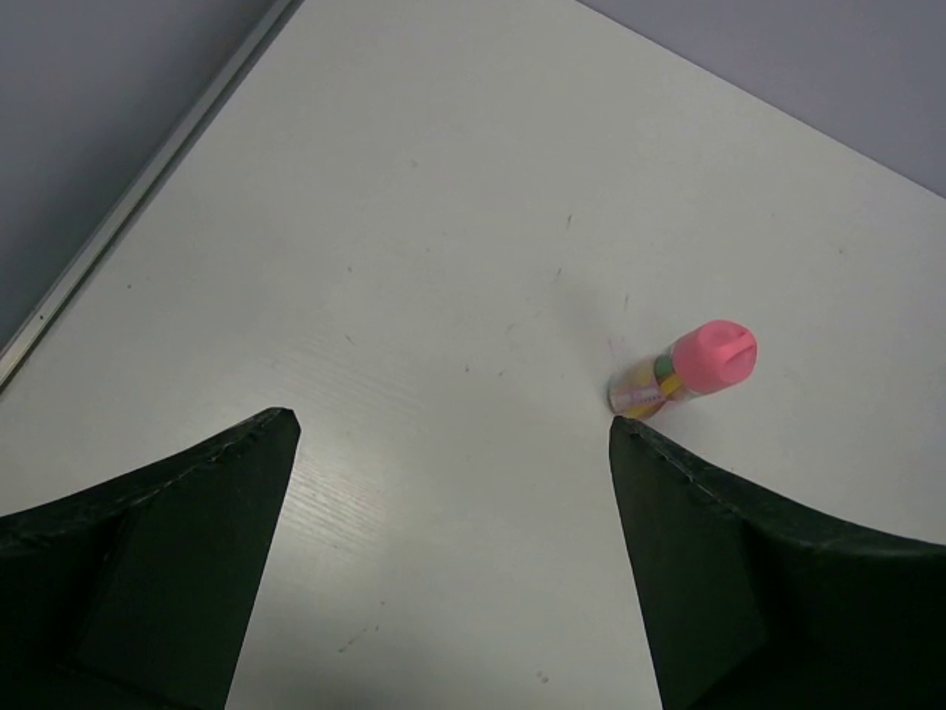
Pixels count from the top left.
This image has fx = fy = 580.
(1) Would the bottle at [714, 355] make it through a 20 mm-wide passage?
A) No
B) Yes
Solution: A
